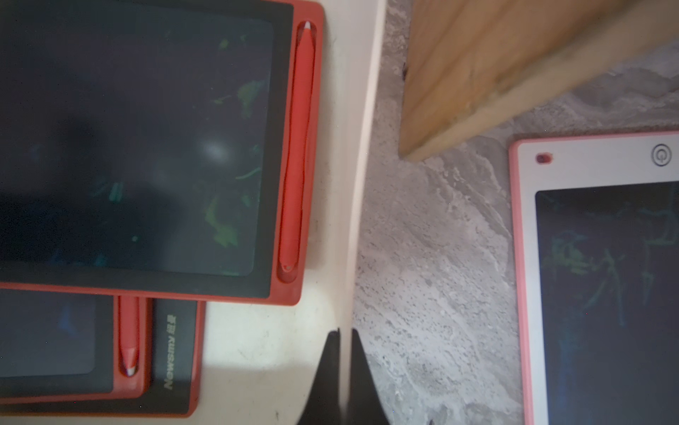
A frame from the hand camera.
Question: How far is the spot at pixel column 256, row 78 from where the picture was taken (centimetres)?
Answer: 11.5 cm.

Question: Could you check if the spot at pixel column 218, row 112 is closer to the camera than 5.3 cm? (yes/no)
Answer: No.

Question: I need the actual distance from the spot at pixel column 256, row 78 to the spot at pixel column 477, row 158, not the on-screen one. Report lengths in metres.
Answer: 0.130 m.

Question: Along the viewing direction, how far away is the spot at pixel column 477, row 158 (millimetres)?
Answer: 144 mm.

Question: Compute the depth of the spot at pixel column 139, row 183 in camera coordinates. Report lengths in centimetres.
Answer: 11.3 cm.

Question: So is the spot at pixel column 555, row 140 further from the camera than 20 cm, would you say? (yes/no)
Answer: No.

